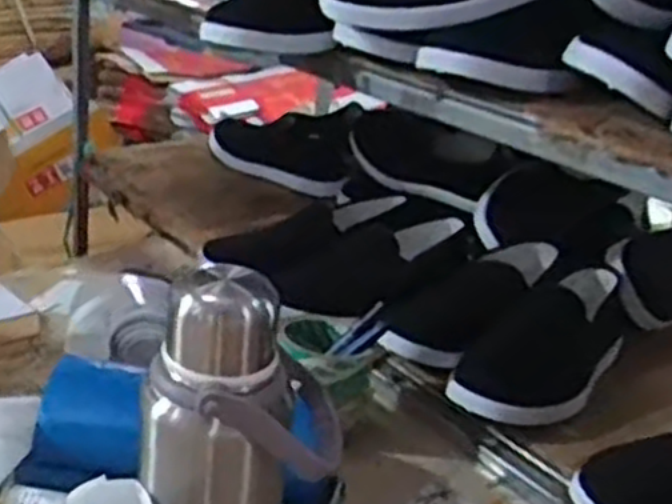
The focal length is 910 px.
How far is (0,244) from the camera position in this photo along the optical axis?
1799 mm

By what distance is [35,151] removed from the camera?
6.295 ft

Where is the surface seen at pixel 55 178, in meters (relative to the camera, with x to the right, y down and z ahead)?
(-0.620, -0.164, 1.946)

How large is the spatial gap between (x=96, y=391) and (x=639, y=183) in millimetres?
440

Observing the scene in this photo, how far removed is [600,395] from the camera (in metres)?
1.026

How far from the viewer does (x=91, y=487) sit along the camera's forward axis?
0.554 metres

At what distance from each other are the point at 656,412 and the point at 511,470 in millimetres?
203

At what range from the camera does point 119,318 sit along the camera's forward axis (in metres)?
0.883

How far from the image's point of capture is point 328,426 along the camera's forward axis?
2.004 ft

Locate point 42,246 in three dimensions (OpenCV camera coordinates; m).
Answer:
(-0.587, -0.013, 1.748)

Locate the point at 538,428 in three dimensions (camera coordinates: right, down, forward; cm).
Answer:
(17.2, 16.0, 85.8)

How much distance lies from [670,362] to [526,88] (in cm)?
39.5

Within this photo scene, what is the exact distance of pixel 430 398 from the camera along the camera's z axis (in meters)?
0.933

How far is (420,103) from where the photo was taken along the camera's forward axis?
0.877m

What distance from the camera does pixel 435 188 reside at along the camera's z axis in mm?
1328
